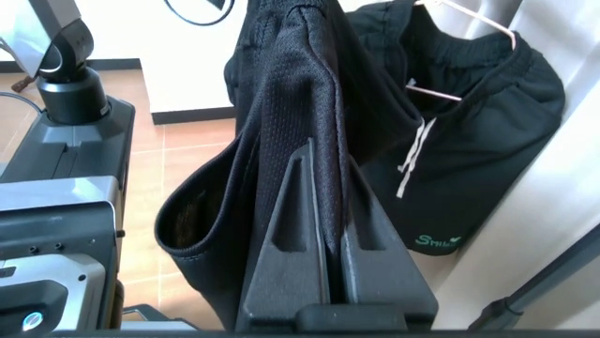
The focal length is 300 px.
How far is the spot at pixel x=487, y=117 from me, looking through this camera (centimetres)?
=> 44.7 centimetres
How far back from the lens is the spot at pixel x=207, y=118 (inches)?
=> 72.4 inches
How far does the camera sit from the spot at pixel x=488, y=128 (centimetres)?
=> 45.2 centimetres
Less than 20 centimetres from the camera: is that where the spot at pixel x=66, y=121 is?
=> no
